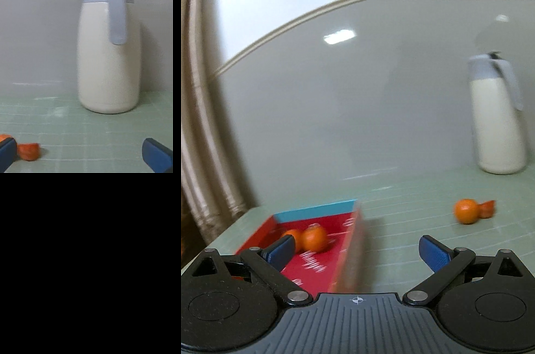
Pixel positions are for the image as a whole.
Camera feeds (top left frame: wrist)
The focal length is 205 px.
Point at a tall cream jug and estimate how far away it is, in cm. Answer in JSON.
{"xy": [108, 60], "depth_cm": 34.9}
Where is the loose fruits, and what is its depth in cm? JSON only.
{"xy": [29, 150], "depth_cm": 26.1}
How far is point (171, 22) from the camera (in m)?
0.448
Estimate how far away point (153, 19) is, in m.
0.450
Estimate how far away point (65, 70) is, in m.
0.503
